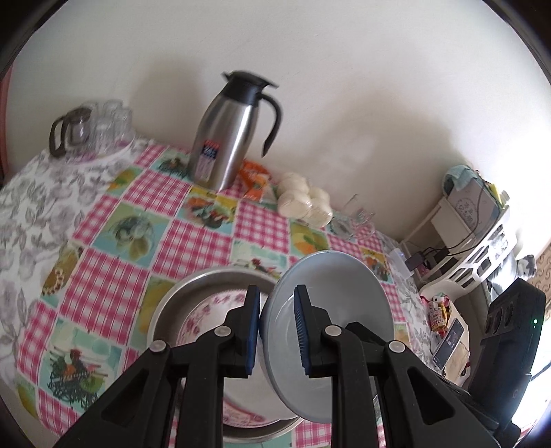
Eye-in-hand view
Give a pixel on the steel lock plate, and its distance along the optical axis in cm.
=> I can't find the steel lock plate in this picture.
Where in the image do you see the orange snack packet, and how far from the camera (in cm)?
=> <257, 179>, 50.7 cm
Tell me the distance between the camera and the checked tablecloth seen at <145, 227>.
=> 33.0 cm or so.
Camera distance of the round metal basin seen at <193, 289>?
=> 24.5 cm or so.
